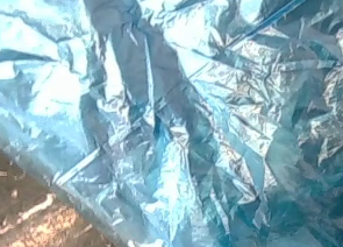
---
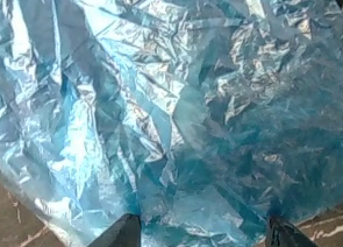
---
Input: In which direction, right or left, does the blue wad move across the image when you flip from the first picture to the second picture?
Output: left
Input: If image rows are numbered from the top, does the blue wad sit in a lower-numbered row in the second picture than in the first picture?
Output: yes
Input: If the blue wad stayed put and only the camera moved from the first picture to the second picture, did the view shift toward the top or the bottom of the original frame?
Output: the bottom
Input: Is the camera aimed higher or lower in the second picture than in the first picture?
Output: lower
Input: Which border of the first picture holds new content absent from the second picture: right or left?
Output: left
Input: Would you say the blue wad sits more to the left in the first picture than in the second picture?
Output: no
